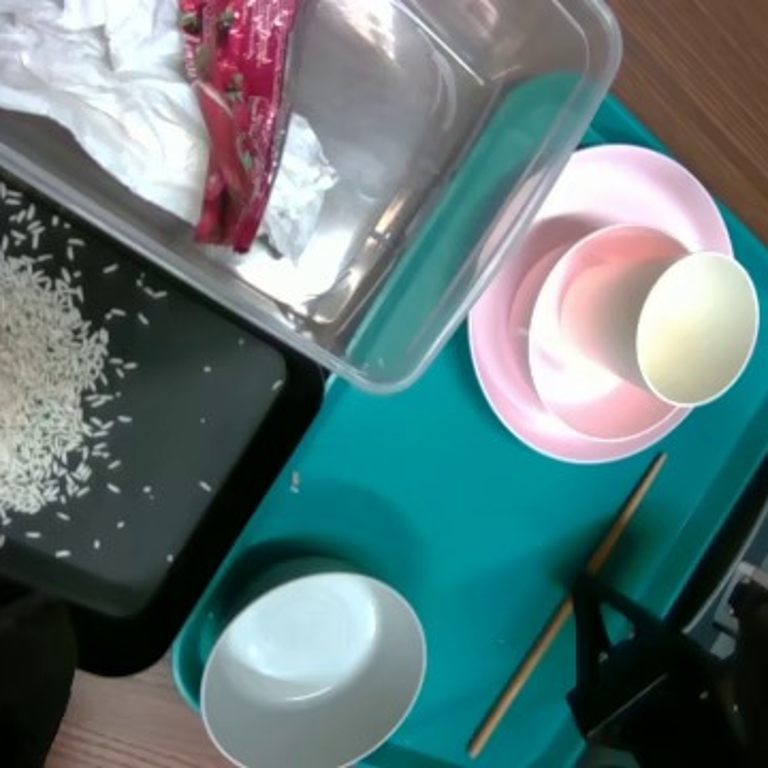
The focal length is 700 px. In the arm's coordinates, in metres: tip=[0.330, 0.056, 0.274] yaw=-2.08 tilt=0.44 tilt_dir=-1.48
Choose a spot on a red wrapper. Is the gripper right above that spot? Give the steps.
Red wrapper: pixel (237, 30)
Going straight down, the gripper lands at: (204, 342)
Error right in the picture: about 0.014 m
Error up in the picture: about 0.135 m
Picture right, in the arm's axes = (cos(yaw), sin(yaw)) = (cos(-2.08), sin(-2.08)) = (-0.487, -0.873)
Picture up, in the arm's axes = (-sin(yaw), cos(yaw)) = (0.873, -0.487)
Move = error right * picture right + error up * picture up = 0.014 * (-0.487, -0.873) + 0.135 * (0.873, -0.487) = (0.111, -0.078) m
New position = tip + move = (0.330, 0.056) + (0.111, -0.078) = (0.441, -0.022) m
Distance to move = sqrt(0.111^2 + (-0.078)^2) = 0.136 m
Lined up (within 0.02 m)? 0.136 >= 0.02, so no
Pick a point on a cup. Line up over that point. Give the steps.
Cup: pixel (658, 316)
Going straight down, the gripper lands at: (204, 342)
Error right in the picture: about 0.204 m
Error up in the picture: about 0.018 m
Picture right, in the arm's axes = (cos(yaw), sin(yaw)) = (cos(-2.08), sin(-2.08)) = (-0.487, -0.873)
Picture up, in the arm's axes = (-sin(yaw), cos(yaw)) = (0.873, -0.487)
Move = error right * picture right + error up * picture up = 0.204 * (-0.487, -0.873) + 0.018 * (0.873, -0.487) = (-0.084, -0.187) m
New position = tip + move = (0.330, 0.056) + (-0.084, -0.187) = (0.246, -0.131) m
Distance to move = sqrt((-0.084)^2 + (-0.187)^2) = 0.205 m
Lined up to begin with (within 0.02 m)? 0.205 >= 0.02, so no
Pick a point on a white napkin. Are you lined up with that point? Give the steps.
White napkin: pixel (67, 60)
Going straight down, the gripper lands at: (204, 342)
Error right in the picture: about -0.052 m
Error up in the picture: about 0.121 m
Picture right, in the arm's axes = (cos(yaw), sin(yaw)) = (cos(-2.08), sin(-2.08)) = (-0.487, -0.873)
Picture up, in the arm's axes = (-sin(yaw), cos(yaw)) = (0.873, -0.487)
Move = error right * picture right + error up * picture up = -0.052 * (-0.487, -0.873) + 0.121 * (0.873, -0.487) = (0.131, -0.014) m
New position = tip + move = (0.330, 0.056) + (0.131, -0.014) = (0.461, 0.042) m
Distance to move = sqrt(0.131^2 + (-0.014)^2) = 0.132 m
Lined up (within 0.02 m)? 0.132 >= 0.02, so no
